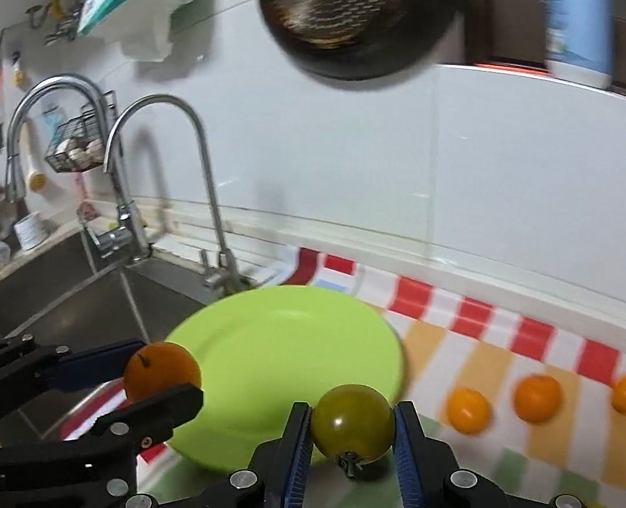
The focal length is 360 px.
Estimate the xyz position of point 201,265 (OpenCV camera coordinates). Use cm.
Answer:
(-17.0, 1.4, 52.4)

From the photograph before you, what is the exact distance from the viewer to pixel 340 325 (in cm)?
33.1

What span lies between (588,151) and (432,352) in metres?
0.232

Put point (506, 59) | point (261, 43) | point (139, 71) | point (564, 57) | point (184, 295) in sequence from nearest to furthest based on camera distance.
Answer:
point (564, 57), point (506, 59), point (261, 43), point (184, 295), point (139, 71)

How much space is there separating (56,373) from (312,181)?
1.141 ft

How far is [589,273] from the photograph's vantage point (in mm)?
259

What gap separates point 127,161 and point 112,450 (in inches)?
29.32

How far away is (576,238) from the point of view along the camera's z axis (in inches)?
10.18

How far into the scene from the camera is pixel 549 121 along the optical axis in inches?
9.37

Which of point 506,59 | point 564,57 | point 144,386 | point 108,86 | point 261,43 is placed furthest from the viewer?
point 108,86

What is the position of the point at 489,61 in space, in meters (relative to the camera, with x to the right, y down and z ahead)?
(0.172, -0.211, 0.300)

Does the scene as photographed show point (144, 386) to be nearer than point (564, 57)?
Yes

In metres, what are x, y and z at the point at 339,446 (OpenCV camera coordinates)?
(0.007, 0.056, 0.092)

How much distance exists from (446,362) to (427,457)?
23.4 cm

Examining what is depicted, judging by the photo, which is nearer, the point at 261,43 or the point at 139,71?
the point at 261,43

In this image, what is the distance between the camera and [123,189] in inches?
21.69

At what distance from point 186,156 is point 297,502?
0.582 m

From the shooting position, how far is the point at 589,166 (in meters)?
0.228

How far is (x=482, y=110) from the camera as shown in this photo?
27.2cm

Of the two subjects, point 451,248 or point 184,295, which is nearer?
point 451,248

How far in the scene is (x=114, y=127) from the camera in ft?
0.888

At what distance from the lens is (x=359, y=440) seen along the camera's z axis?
92mm

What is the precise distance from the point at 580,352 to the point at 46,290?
2.861 ft
